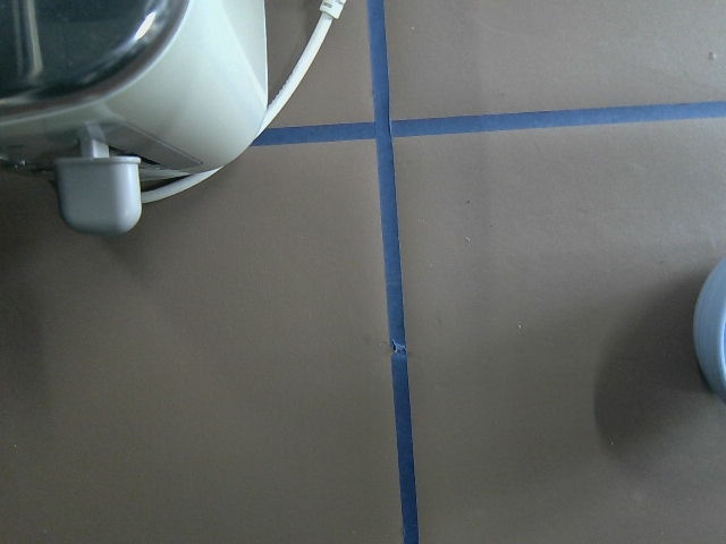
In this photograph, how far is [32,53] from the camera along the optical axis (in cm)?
13.2

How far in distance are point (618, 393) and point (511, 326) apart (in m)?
0.083

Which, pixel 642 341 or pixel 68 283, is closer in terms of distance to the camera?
pixel 68 283

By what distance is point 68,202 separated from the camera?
0.178 meters

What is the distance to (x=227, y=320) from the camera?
1.048 feet

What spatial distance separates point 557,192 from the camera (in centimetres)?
32.4

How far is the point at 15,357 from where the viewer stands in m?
0.315

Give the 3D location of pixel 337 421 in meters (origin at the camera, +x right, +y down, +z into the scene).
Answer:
(-0.016, 0.091, 0.328)

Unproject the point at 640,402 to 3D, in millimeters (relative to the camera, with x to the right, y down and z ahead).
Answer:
(177, 82, 337)

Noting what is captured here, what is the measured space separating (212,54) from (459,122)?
0.584 ft

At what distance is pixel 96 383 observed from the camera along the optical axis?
31.8cm

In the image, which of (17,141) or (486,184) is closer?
(17,141)

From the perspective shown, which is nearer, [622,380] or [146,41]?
[146,41]

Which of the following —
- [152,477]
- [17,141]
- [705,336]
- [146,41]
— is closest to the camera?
[146,41]

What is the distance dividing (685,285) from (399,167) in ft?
0.643

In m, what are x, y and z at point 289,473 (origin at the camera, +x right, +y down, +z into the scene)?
(-0.046, 0.124, 0.329)

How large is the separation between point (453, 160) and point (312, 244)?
3.90 inches

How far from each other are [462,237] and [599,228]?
8.6 centimetres

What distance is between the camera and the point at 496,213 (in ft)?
1.060

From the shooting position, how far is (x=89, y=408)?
0.319 metres

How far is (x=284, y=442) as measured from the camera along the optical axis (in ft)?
1.073

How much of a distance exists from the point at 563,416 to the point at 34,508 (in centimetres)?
33.3

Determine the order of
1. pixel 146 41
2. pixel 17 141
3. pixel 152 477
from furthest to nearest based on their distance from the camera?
pixel 152 477 → pixel 17 141 → pixel 146 41
